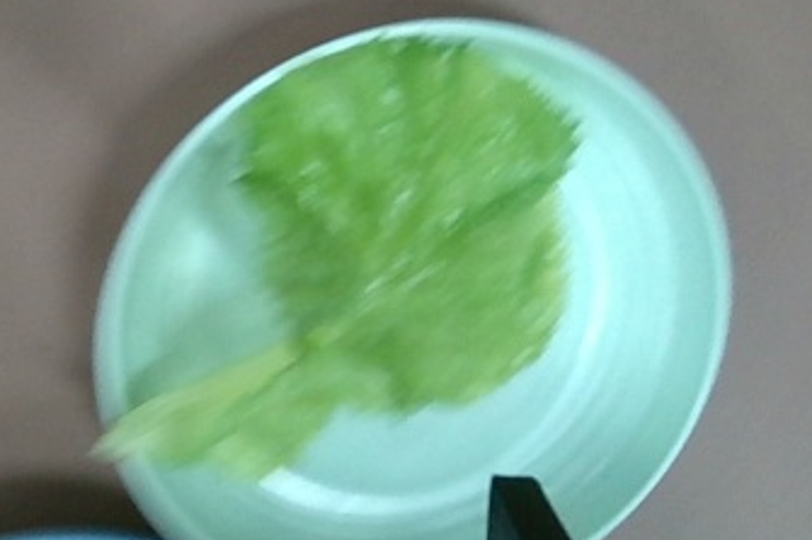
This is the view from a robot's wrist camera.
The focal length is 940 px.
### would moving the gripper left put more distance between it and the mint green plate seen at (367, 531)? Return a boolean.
true

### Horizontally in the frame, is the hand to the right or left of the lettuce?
left

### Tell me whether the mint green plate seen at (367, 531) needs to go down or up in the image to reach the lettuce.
up

